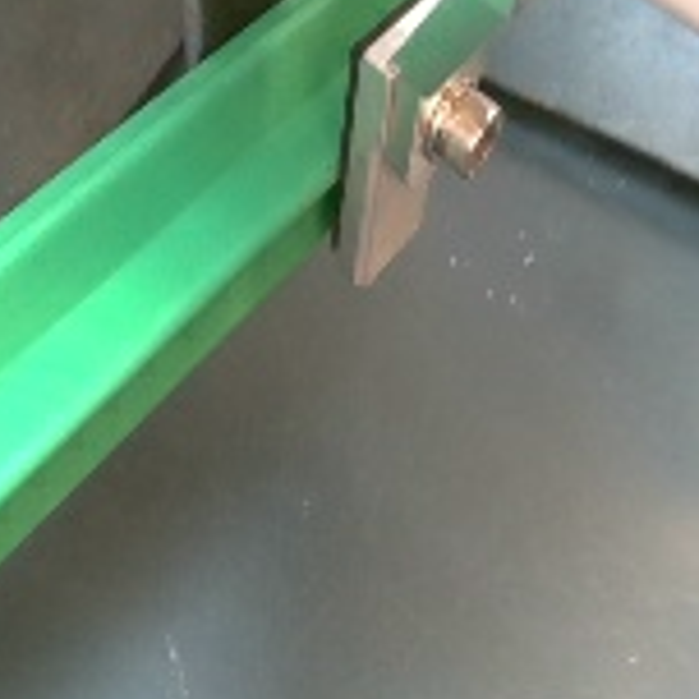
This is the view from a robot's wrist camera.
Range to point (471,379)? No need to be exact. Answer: About 21 centimeters.
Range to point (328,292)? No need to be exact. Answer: About 22 centimeters.
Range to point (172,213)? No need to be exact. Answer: About 13 centimeters.
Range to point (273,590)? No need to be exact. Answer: About 18 centimeters.
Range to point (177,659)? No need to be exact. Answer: About 17 centimeters.
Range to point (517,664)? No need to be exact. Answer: About 18 centimeters.
